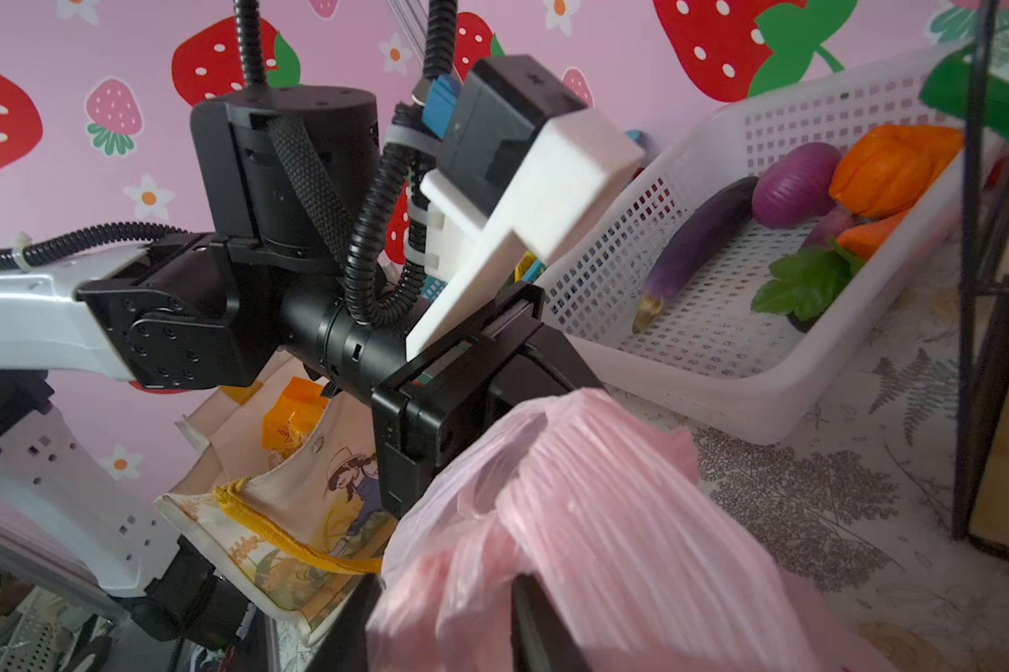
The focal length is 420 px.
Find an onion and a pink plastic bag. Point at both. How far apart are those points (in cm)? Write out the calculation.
Onion: pixel (793, 199), depth ≈ 38.4 cm
Pink plastic bag: pixel (719, 651), depth ≈ 7.3 cm
Offset in the image plane ≈ 33.3 cm
Depth offset = 38.4 - 7.3 = 31.1 cm
Total distance = √(offset in the image plane² + depth offset²) = √(33.3² + 31.1²) = 45.6 cm
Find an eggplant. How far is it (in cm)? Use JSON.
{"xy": [719, 219], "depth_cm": 44.1}
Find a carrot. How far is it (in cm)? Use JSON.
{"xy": [863, 237], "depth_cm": 28.6}
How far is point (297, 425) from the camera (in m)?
0.457
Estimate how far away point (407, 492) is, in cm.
15.3
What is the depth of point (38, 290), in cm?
20.9
